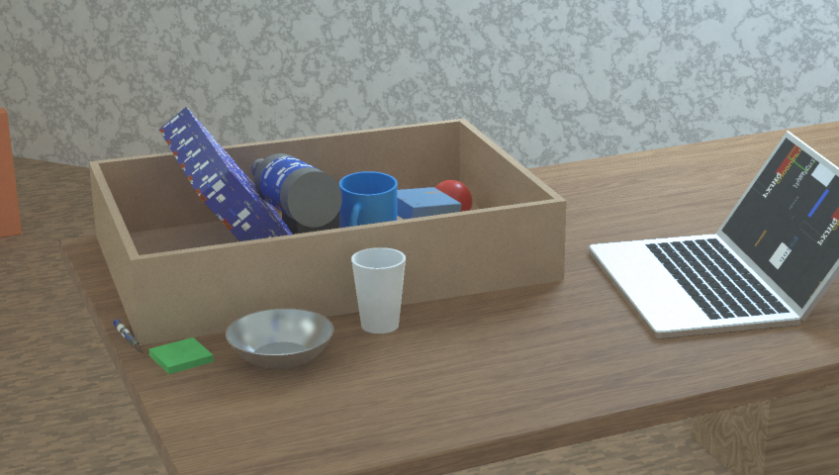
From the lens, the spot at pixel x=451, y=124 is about 2.38 m away.
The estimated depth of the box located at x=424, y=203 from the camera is 2.14 m.
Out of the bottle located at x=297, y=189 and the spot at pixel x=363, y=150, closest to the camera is the bottle located at x=297, y=189.
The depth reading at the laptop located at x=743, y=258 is 2.12 m.
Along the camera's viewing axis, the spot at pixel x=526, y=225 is 2.04 m out.
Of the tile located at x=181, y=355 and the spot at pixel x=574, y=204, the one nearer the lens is the tile located at x=181, y=355.
